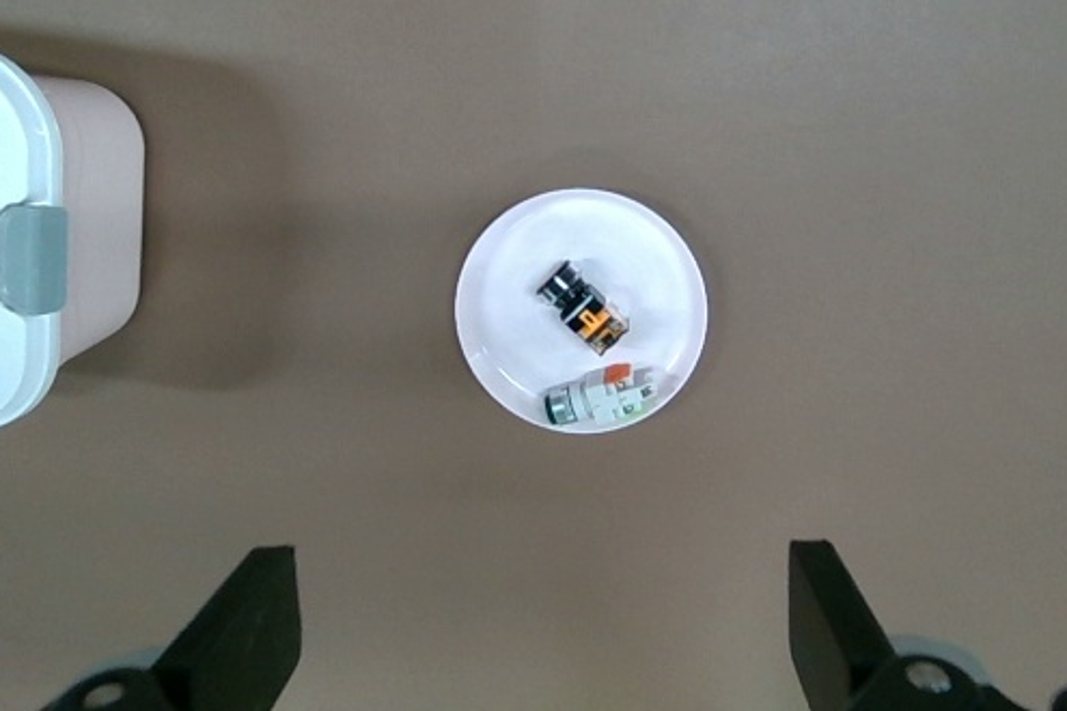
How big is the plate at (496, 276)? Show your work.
True size ~ 18.6 cm
Edges: (455, 312), (708, 312)
Size in pixels = 708 - 455 = 253 px
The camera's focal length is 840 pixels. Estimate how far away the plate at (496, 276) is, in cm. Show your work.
Depth = focal length * true size / size in pixels = 840 * 18.6 / 253 = 61.8 cm
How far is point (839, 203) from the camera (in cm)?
60.5
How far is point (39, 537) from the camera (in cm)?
69.6
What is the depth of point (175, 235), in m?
0.640
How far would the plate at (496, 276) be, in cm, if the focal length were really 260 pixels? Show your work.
Depth = focal length * true size / size in pixels = 260 * 18.6 / 253 = 19.1 cm
